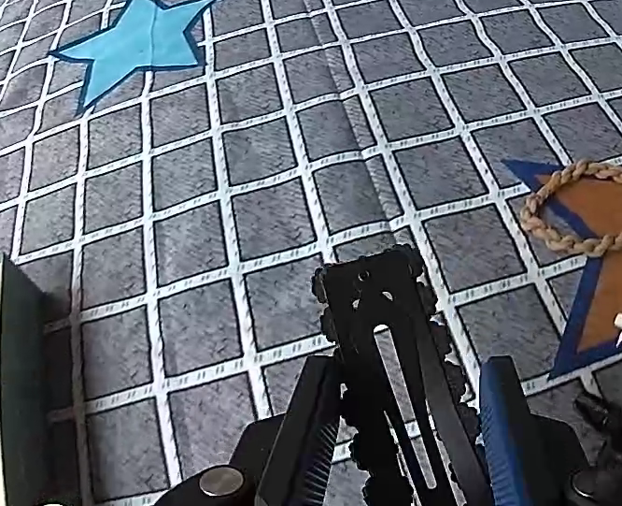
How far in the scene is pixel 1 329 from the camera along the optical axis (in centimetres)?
20.5

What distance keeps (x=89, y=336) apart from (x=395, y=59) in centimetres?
21.1

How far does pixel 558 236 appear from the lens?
0.217 meters

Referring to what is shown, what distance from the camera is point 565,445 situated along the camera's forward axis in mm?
84

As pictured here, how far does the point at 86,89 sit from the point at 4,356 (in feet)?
0.640

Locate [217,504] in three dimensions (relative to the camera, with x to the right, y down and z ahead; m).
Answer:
(-0.014, 0.034, 0.074)

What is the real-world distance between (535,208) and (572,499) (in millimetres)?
179

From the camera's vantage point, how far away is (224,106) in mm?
301

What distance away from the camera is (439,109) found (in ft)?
0.904

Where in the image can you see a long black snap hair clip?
(400,419)

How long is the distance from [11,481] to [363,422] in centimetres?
13.7

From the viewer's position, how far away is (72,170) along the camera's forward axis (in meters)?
0.297

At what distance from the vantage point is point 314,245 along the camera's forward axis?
0.243 meters

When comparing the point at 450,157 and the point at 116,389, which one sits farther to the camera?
the point at 450,157

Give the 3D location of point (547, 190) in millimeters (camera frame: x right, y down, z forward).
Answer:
(102, -27, 233)

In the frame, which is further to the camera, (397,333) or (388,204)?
(388,204)

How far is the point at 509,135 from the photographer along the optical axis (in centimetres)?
25.9

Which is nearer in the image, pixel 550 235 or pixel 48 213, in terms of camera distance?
pixel 550 235
